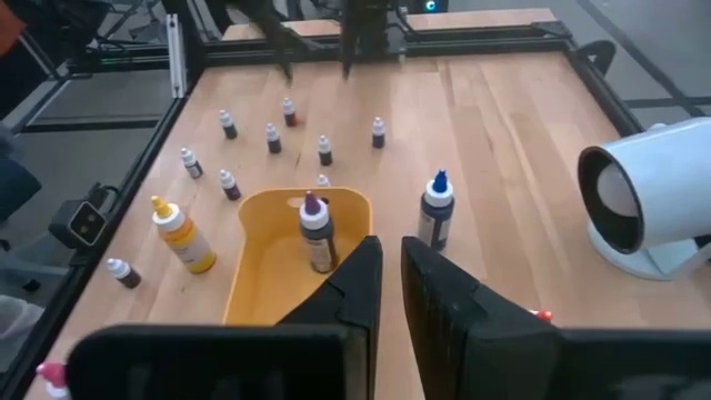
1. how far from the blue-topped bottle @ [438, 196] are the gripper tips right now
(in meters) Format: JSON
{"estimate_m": 0.26}
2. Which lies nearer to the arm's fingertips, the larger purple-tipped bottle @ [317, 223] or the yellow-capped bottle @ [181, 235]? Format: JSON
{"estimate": "larger purple-tipped bottle"}
